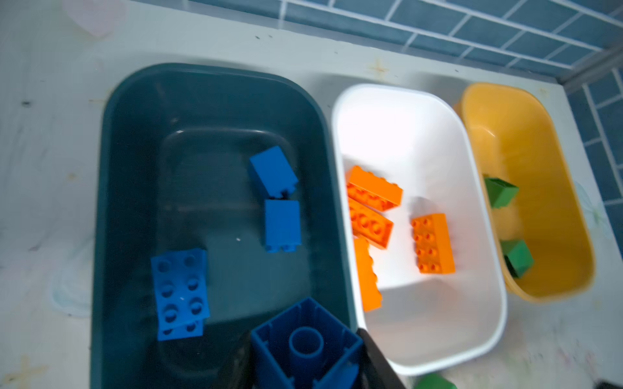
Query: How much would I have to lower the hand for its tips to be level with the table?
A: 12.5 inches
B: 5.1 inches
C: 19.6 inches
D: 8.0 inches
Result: B: 5.1 inches
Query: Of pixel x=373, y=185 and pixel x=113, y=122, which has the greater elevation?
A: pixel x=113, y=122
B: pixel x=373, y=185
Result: A: pixel x=113, y=122
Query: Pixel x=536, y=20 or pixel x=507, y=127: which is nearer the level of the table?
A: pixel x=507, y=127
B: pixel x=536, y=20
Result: A: pixel x=507, y=127
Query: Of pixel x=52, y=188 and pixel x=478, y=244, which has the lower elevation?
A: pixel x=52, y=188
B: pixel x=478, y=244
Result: A: pixel x=52, y=188
